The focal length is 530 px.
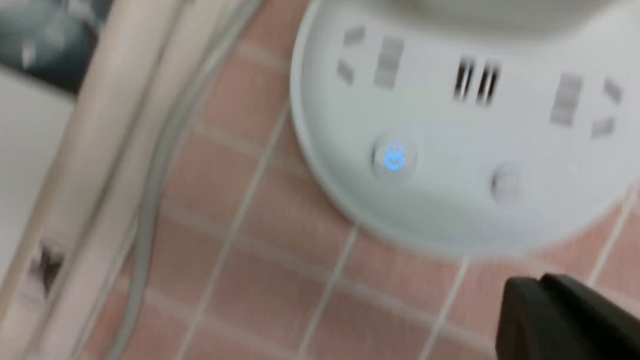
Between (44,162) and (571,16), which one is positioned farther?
(44,162)

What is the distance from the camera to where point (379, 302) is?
0.730 feet

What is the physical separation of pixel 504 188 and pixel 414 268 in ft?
0.182

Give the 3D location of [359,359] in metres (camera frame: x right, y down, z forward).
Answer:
(0.017, 0.076, 0.225)

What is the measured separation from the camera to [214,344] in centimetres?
23.2

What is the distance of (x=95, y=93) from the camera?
7.89 inches

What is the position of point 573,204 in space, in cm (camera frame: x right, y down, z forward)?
(8.9, 0.8, 18.4)

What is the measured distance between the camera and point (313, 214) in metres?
0.224

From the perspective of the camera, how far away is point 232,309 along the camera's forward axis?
0.230 metres

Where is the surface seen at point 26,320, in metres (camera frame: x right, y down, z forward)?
(-0.114, 0.055, 0.214)

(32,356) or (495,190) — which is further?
(32,356)

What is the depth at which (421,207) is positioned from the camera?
18.9cm

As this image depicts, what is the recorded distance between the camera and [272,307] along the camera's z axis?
0.228 m

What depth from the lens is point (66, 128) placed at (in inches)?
7.85

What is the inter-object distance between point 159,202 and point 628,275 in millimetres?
195

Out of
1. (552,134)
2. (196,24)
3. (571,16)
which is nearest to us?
(571,16)

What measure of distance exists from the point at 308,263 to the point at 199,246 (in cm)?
4.7

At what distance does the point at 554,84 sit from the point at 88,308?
0.676ft

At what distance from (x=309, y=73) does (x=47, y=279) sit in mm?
130

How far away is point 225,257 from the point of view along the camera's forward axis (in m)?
0.229

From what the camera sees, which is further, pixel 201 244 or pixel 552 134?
pixel 201 244

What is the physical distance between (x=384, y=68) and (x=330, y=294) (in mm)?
97

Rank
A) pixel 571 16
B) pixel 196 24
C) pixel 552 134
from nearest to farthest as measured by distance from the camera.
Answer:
1. pixel 571 16
2. pixel 552 134
3. pixel 196 24
